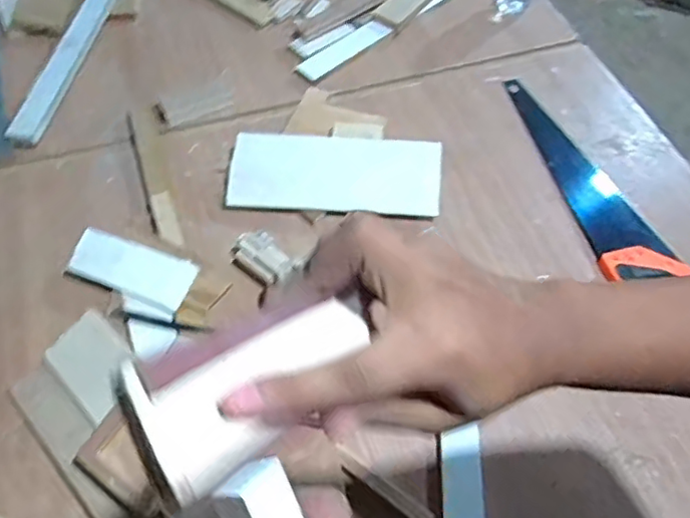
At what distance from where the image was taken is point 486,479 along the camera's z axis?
680 mm

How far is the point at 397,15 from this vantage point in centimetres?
111.8

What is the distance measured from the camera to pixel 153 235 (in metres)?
0.842

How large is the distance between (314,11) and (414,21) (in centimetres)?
19.9

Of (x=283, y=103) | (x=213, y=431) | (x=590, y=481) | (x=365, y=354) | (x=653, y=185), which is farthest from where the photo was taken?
(x=283, y=103)

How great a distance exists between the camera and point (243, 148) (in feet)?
2.985

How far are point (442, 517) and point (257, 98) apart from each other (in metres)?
0.742

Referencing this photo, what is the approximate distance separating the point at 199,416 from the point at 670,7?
2.785 metres

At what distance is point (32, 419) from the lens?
2.392ft

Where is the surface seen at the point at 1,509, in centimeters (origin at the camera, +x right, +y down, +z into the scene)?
(-36.5, 26.5, 66.5)

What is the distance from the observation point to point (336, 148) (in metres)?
0.915

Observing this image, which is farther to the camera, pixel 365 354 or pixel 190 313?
pixel 190 313

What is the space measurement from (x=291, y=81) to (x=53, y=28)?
0.453 m

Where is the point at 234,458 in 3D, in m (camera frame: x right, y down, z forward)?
(-0.038, 0.068, 0.212)

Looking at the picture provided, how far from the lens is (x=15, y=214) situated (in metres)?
0.890

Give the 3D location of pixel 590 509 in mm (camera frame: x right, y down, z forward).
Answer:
(277, 282, 685)

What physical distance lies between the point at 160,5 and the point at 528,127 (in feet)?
2.407

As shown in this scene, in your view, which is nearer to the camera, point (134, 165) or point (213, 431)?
point (213, 431)

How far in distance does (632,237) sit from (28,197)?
2.907ft

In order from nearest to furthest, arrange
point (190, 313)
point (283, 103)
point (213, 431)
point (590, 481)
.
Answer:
1. point (213, 431)
2. point (590, 481)
3. point (190, 313)
4. point (283, 103)

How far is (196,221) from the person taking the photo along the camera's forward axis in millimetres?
896

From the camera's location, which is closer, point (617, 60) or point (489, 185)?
point (489, 185)

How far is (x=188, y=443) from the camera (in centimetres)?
20.7
